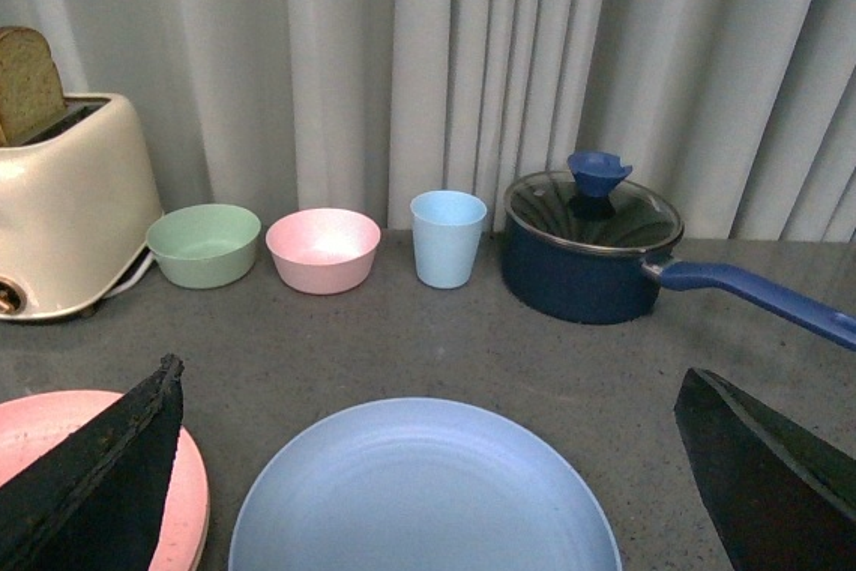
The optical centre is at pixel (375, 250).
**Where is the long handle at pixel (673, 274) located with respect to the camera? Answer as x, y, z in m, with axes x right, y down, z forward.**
0.254, 0.020, 0.509

